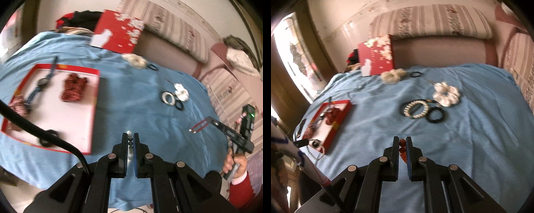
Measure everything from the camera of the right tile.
Of the two, the spot at (470, 90) and the spot at (438, 130), which one is farther back?
=> The spot at (470, 90).
Give me the range from the camera to the blue bedspread at (476, 131). (Unit: millimetres)
=> 202 mm.
how far away is the spot at (457, 53) from the camera in this shot
(Unit: millimetres)
=> 411 mm.
Report the depth value at the spot at (430, 52). (Unit: millimetres)
=> 471 mm.
Estimate depth: the spot at (331, 82). (Unit: millimetres)
=> 731 mm.
